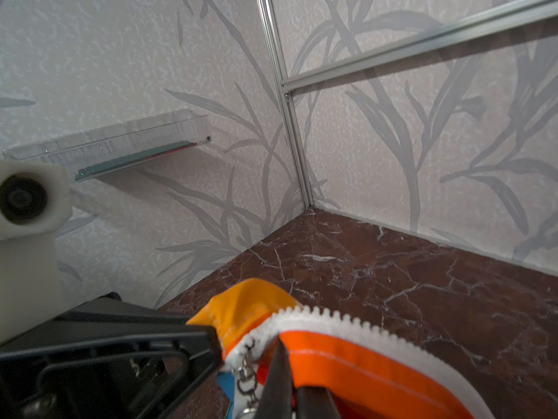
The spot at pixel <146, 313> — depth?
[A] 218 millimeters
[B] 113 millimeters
B
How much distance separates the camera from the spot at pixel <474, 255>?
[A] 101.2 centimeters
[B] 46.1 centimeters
B
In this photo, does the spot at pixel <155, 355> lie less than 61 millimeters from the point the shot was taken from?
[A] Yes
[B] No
B
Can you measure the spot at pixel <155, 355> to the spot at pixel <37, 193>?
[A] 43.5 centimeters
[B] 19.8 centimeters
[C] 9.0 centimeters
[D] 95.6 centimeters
C
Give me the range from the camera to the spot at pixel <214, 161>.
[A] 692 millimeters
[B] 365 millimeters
A
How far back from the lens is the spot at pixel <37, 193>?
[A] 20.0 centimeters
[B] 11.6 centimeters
B
